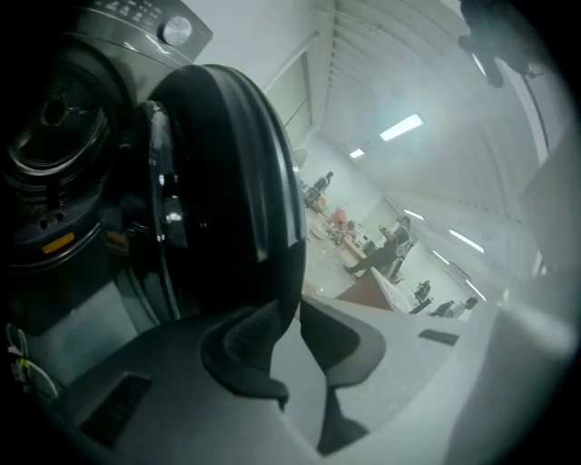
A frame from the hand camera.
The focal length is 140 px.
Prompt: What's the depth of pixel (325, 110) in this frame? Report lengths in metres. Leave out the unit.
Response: 3.35

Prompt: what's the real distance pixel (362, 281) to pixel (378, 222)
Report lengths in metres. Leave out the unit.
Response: 6.12

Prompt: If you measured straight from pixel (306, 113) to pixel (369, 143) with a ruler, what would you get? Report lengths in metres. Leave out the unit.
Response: 2.12

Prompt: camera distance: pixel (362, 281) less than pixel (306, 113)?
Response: Yes

